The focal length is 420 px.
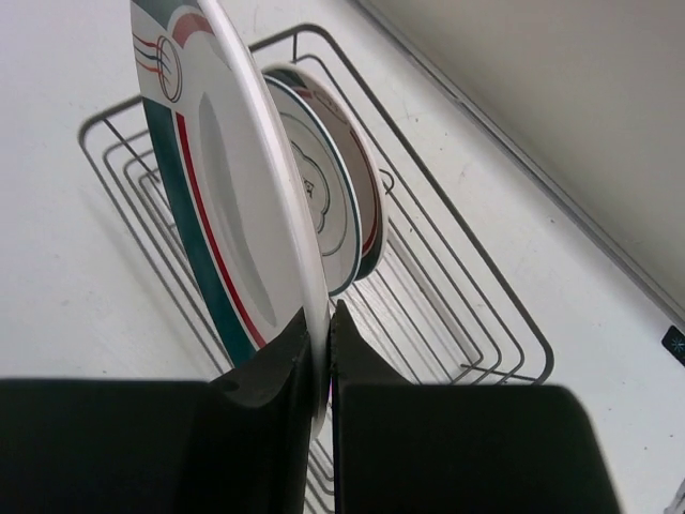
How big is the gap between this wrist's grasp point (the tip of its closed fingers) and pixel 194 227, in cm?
14.0

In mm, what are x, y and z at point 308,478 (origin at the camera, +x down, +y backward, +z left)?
(219, -425, 35)

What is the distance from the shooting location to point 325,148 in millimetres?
309

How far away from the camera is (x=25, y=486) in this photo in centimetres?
2.9

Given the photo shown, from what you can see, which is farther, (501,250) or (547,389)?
(501,250)

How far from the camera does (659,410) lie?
1.700 feet

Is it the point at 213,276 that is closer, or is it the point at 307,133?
the point at 213,276

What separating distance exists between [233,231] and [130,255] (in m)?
0.262

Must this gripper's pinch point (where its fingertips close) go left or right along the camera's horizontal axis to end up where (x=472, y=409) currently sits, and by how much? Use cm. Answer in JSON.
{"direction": "right", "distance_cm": 1.7}

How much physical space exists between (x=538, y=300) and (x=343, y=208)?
32.0cm

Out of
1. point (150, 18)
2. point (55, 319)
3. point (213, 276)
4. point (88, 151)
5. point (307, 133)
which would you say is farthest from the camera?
point (88, 151)

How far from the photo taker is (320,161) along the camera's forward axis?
0.330m

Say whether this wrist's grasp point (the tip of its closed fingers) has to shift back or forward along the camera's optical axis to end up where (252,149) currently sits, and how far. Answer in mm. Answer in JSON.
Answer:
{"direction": "forward", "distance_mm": 37}

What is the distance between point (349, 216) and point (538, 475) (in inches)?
11.58

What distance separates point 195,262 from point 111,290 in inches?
8.64

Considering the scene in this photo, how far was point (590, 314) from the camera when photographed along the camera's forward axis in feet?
1.725

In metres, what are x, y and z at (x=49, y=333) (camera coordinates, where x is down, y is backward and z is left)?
(0.069, -0.407, 0.288)

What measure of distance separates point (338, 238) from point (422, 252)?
17.9 centimetres

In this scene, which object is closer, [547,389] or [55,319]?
[547,389]

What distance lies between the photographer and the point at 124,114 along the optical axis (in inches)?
18.31

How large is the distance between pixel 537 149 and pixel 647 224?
0.514 ft

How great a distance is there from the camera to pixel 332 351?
0.322 ft

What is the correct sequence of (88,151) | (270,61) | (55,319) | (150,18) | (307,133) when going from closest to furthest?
1. (150,18)
2. (307,133)
3. (55,319)
4. (88,151)
5. (270,61)

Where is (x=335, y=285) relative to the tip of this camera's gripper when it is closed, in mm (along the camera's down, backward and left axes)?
(3, -219, 0)

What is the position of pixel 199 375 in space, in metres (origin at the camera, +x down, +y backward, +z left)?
(0.114, -0.425, 0.146)

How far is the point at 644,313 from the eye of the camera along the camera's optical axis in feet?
1.781

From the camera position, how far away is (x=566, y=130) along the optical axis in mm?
488
